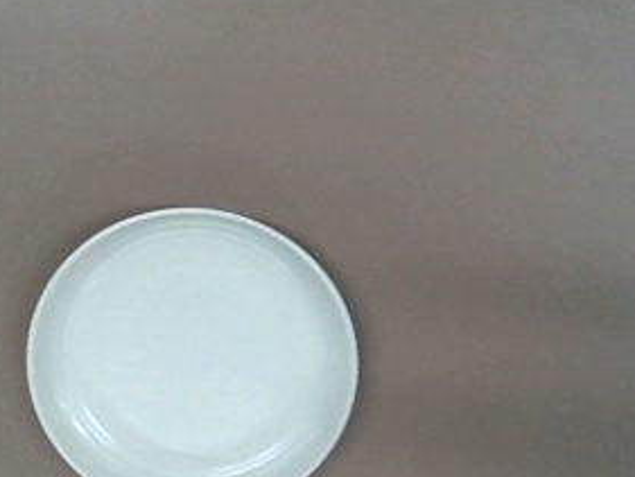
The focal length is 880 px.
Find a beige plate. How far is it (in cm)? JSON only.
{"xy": [195, 362], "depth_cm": 54.5}
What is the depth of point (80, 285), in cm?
52.7
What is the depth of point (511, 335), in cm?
54.3
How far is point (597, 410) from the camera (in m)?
0.554
